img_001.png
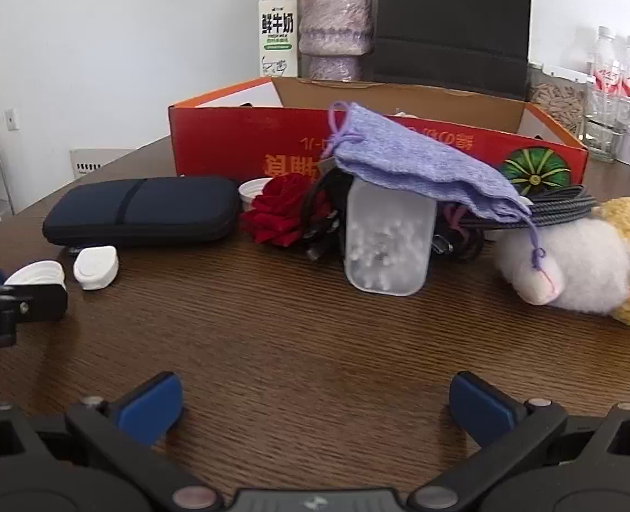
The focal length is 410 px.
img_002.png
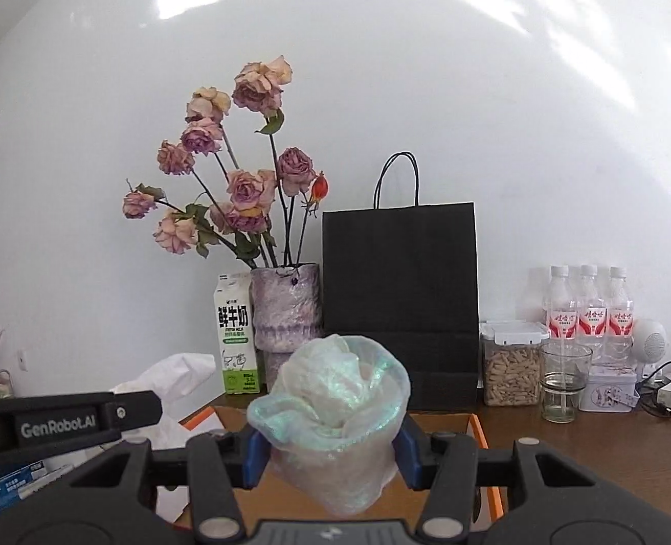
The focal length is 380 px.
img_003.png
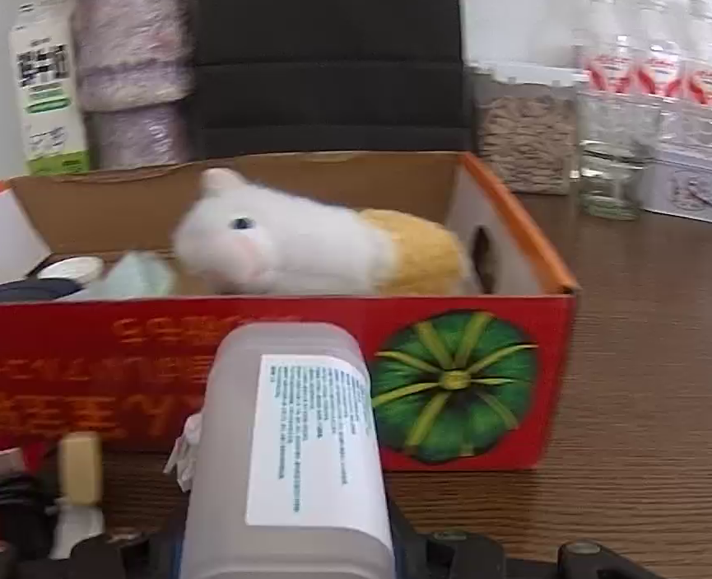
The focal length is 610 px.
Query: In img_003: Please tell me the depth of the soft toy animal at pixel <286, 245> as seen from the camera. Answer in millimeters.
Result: 228 mm
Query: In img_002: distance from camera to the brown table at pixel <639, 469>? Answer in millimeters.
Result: 301 mm
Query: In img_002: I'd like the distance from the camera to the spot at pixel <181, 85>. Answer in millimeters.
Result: 830 mm
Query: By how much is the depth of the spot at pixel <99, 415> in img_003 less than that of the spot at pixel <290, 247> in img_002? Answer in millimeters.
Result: 496 mm
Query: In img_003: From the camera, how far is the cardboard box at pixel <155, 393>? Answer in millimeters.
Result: 199 mm
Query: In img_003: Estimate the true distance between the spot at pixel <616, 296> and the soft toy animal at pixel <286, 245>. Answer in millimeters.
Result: 235 mm
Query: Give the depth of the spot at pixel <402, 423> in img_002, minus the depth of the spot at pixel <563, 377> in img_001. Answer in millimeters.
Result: -51 mm
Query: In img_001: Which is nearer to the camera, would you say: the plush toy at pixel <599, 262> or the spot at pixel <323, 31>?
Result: The plush toy at pixel <599, 262>
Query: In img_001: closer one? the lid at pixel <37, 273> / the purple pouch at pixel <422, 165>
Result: The purple pouch
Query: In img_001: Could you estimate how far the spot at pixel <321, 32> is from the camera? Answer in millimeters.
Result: 635 mm
